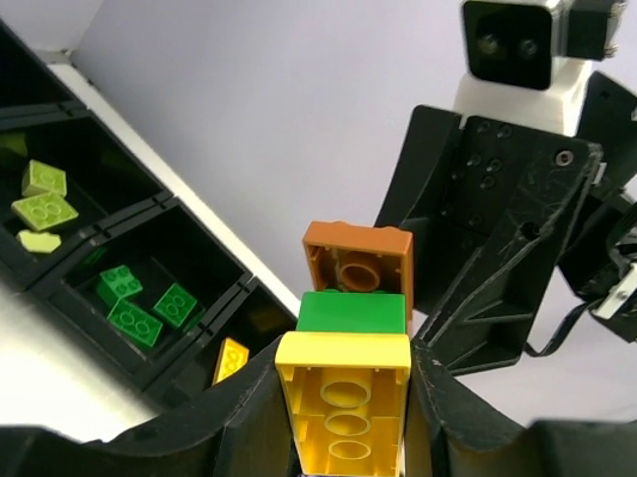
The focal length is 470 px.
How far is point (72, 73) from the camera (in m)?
0.619
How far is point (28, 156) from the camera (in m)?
0.437
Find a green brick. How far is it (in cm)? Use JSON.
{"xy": [328, 311], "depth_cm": 13.2}
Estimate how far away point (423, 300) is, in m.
0.241
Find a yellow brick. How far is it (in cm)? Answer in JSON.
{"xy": [344, 379], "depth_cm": 11.8}
